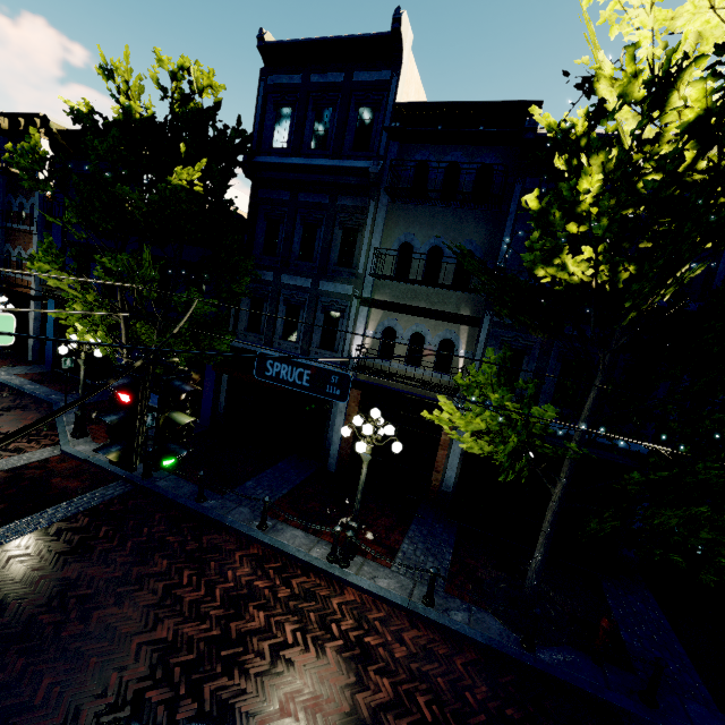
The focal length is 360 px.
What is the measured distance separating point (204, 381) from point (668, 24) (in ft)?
49.4

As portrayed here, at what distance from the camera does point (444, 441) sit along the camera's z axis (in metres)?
11.6

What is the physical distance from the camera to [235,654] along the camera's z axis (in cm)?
609

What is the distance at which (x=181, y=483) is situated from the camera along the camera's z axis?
34.3ft

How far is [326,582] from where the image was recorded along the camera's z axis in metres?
7.98

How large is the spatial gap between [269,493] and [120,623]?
4780 millimetres

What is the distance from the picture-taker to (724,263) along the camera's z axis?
28.5 feet

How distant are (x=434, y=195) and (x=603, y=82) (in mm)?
6859

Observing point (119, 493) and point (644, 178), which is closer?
point (644, 178)

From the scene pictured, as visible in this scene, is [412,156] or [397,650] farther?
[412,156]

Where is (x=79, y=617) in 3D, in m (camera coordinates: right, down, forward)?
(-4.84, 4.37, 6.21)

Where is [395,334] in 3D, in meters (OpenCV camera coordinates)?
(1.14, -0.95, 12.40)

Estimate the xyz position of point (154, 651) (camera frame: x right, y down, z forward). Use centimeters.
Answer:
(-338, 470, 589)

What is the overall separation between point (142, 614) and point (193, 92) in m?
11.5

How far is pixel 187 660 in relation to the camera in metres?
5.84

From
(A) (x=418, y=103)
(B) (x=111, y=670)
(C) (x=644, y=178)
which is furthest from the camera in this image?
(A) (x=418, y=103)

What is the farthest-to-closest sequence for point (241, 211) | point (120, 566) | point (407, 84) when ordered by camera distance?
point (241, 211)
point (407, 84)
point (120, 566)

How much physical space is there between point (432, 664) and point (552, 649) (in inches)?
101

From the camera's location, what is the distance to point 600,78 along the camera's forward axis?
15.7 feet

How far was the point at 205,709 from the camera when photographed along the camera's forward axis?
5227 mm

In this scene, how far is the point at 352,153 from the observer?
12109mm

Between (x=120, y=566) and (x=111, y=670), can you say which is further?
(x=120, y=566)

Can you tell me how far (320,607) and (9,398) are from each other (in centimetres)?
1521
